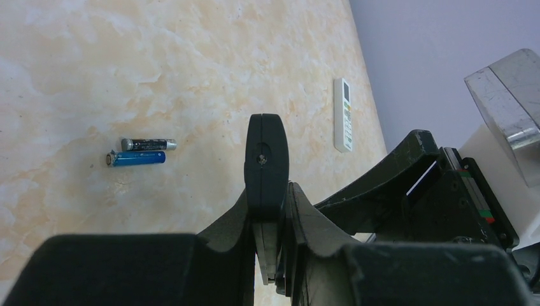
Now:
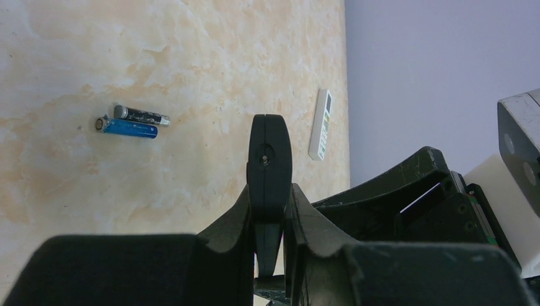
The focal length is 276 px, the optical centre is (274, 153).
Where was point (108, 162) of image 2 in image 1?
[124, 193]
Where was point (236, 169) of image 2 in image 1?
hidden
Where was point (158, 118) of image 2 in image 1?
[163, 143]
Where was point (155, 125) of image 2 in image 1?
[162, 150]
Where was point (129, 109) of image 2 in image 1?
[134, 141]
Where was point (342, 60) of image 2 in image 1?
[354, 45]
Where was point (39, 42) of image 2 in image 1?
[43, 99]
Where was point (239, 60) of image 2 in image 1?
[238, 71]
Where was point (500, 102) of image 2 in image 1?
moved
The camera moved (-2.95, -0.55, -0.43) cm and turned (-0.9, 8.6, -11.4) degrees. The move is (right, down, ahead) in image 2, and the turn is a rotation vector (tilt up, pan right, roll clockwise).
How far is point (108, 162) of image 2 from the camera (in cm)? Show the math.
Same point in image 1: (124, 193)
Lens distortion: small
Without the rotation = (124, 193) rotated by (0.9, -8.6, 11.4) degrees = (60, 155)
Parallax in x = 60 - 108 = -48 px
Pixels from centre = 60 - 274 = -214 px
Depth = (focal length * move right - pixels from centre * move ahead) / parallax = (276 * (-2.95) - (-214) * (-0.43)) / (-48) = (-814.2 - 92.02) / (-48) = -906.22 / (-48) = 18.9 cm
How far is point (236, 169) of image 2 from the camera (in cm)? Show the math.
Same point in image 1: hidden, so can't triangulate
Depth by eye ≈ 32.0 cm
